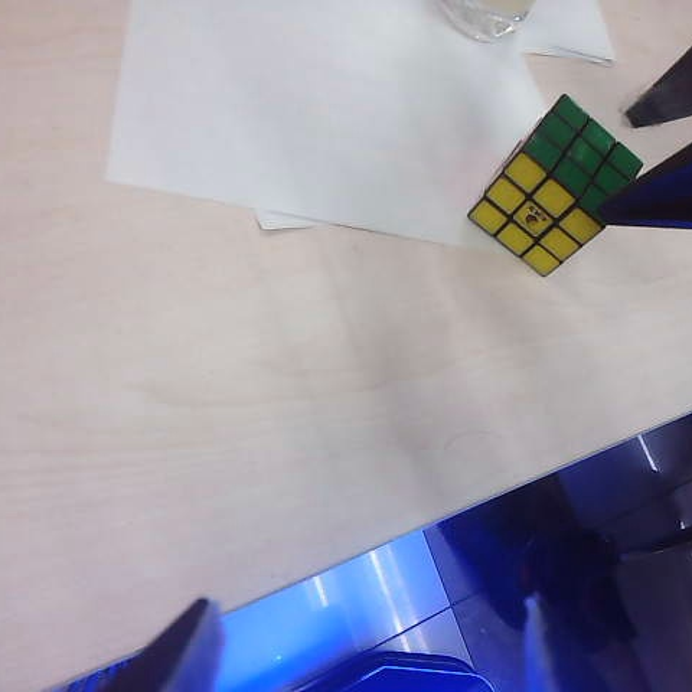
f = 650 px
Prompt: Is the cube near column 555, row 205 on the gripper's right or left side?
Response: Easy: right.

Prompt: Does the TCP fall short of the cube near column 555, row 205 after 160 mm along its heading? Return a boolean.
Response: true

